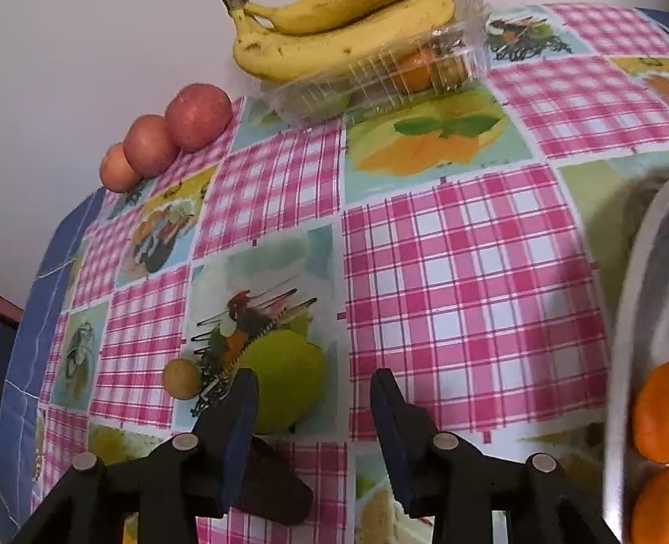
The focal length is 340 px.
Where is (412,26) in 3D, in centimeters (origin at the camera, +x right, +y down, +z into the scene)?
(5.6, -16.5, 18.2)

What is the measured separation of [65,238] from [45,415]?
1.196 feet

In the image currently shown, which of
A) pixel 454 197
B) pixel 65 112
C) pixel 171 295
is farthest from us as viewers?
pixel 65 112

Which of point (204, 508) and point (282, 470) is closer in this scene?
point (204, 508)

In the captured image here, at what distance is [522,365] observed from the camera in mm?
124

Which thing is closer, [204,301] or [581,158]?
[581,158]

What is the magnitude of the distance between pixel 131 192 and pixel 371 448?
17.40 inches

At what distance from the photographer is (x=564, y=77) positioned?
0.584 ft

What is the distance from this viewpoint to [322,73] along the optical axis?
0.647ft

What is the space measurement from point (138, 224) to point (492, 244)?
0.34 m

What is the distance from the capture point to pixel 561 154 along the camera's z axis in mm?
150

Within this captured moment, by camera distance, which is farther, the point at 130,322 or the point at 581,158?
the point at 130,322

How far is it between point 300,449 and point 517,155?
0.628ft

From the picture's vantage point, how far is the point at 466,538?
0.04 metres

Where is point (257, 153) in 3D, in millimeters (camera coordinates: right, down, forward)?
(-66, -105, 283)

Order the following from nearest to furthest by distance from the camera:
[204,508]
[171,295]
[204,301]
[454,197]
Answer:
[204,508]
[454,197]
[204,301]
[171,295]

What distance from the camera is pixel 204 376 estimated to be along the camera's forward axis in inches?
7.61

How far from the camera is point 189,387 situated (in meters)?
0.18

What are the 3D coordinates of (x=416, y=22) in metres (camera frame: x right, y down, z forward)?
(0.059, -0.170, 0.182)

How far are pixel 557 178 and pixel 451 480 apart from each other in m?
0.16

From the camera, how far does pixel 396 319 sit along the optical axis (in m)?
0.16

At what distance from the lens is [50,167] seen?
452mm

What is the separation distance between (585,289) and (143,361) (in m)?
0.28
